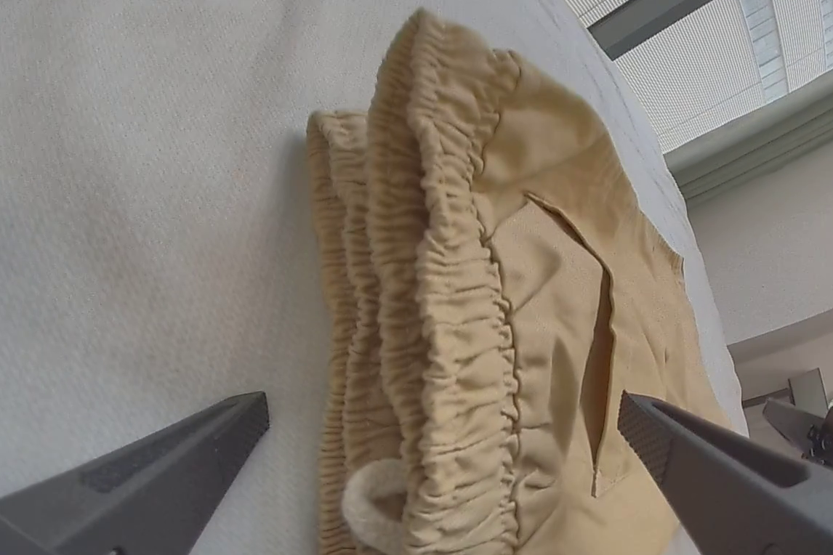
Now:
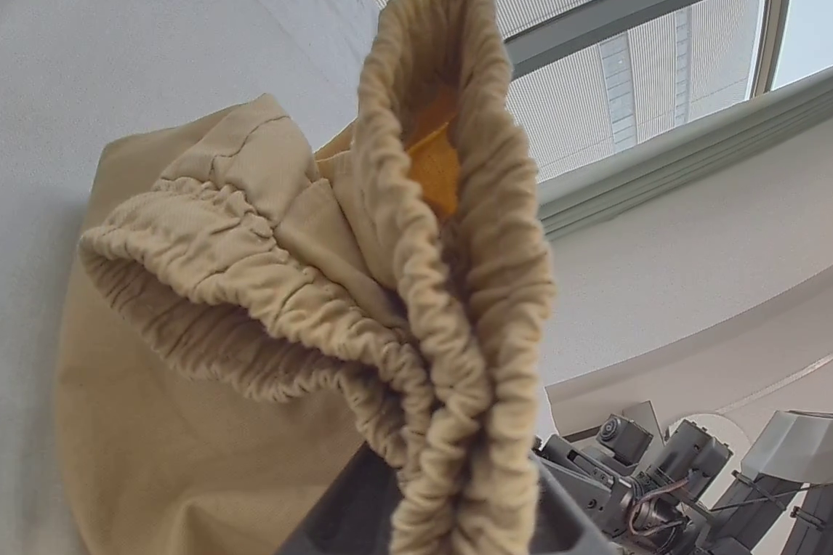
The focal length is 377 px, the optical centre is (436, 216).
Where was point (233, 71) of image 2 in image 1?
[490, 13]
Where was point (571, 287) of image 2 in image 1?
[738, 248]
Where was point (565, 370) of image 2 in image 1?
[735, 332]
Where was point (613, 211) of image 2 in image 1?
[781, 159]
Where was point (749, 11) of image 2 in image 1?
out of view
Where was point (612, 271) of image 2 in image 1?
[783, 225]
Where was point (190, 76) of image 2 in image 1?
[469, 14]
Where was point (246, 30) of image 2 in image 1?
out of view
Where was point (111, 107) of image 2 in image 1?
hidden
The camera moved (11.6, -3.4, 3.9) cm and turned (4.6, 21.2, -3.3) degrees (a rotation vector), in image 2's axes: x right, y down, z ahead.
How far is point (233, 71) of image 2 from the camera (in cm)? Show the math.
Match in image 1: (490, 13)
Lens distortion: too large to triangulate
Depth by eye ≈ 29.6 cm
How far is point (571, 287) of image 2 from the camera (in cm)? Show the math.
Match in image 1: (738, 248)
Lens distortion: too large to triangulate
Depth by eye ≈ 194.8 cm
